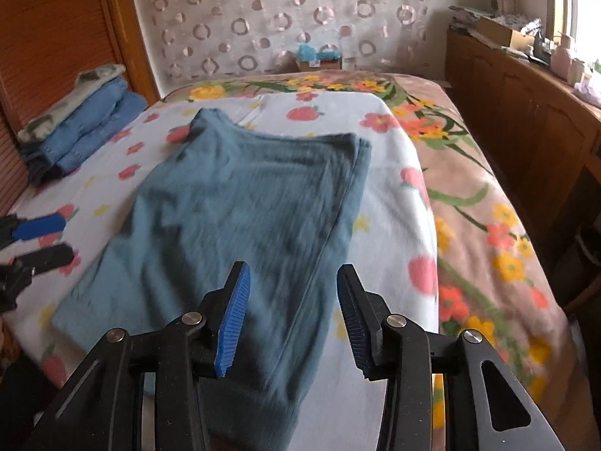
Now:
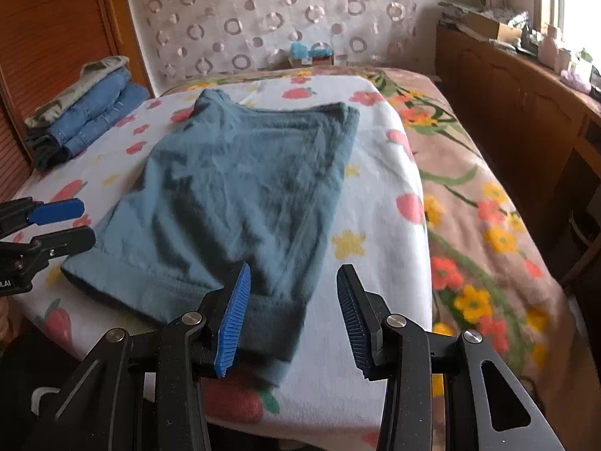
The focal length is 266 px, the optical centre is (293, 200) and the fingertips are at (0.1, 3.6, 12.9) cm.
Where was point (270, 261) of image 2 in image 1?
[265, 348]
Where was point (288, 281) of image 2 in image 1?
[284, 374]
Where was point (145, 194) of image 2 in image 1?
[133, 242]
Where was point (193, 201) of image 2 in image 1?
[183, 259]
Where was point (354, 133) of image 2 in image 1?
[365, 174]
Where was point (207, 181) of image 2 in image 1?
[198, 234]
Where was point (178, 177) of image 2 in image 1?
[168, 225]
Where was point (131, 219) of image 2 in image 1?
[118, 274]
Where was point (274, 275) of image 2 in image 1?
[268, 366]
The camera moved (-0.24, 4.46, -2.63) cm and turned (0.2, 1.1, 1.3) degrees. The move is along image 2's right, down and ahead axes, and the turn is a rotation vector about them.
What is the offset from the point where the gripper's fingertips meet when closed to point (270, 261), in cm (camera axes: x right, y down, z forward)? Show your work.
Same point in image 1: (265, 348)
Lens distortion: too large to triangulate
Depth by eye: about 15.2 cm
Right of the camera = (x - centre x) * depth / focal length = (270 - 293) * 15.2 / 266 = -1.3 cm
Down from the camera = (y - centre y) * depth / focal length = (261 - 200) * 15.2 / 266 = 3.5 cm
Offset = (right, down, depth) - fingertips = (-1.3, 3.5, 15.2) - (0.1, 3.6, 12.9) = (-1.4, -0.1, 2.3) cm
If I closed now, would that point be between the fingertips? no
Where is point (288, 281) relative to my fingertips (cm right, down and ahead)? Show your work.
Same point in image 1: (284, 374)
Lens distortion: too large to triangulate
Depth by eye: about 14.0 cm
Right of the camera: about -0.2 cm
Down from the camera: about 4.4 cm
Offset = (right, down, depth) - fingertips = (-0.2, 4.4, 14.0) - (0.1, 3.6, 12.9) = (-0.3, 0.8, 1.1) cm
If I closed now, would that point be between the fingertips? maybe
